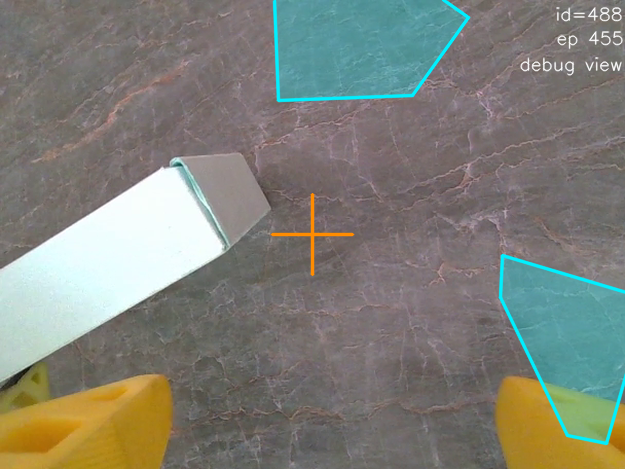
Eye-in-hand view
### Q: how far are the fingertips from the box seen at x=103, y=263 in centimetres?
12.3 cm.

